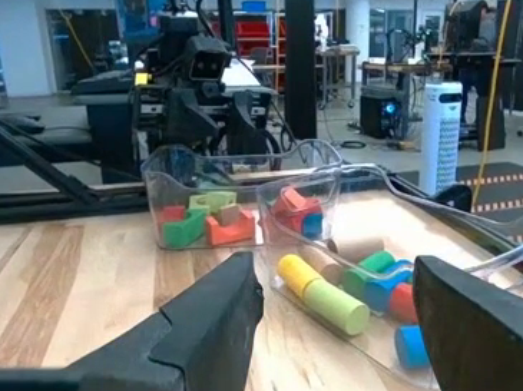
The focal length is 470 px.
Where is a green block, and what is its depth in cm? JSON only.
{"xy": [182, 232], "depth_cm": 57.8}
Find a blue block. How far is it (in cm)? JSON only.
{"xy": [409, 340], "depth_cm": 36.2}
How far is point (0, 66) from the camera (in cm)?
439.3
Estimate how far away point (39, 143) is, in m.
1.08
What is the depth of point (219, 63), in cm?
59.7
